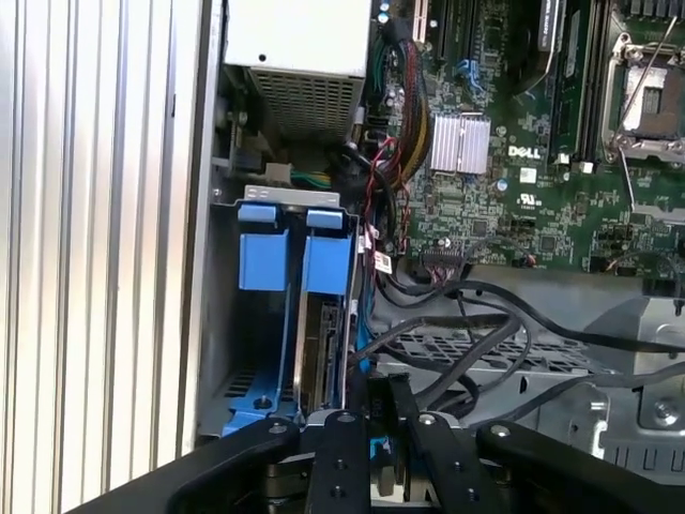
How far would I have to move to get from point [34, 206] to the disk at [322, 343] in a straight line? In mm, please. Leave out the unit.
279

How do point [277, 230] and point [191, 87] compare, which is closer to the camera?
point [277, 230]

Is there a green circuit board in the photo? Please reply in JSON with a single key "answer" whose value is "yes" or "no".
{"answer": "yes"}

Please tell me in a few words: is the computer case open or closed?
Open, with its insides exposed

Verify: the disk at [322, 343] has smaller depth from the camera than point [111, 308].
Yep.

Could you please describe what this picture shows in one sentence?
A black robotic gripper reaches into an opened Dell computer, with blue drive holders, a green circuit board and several cables in view, beside a ridged metallic surface.

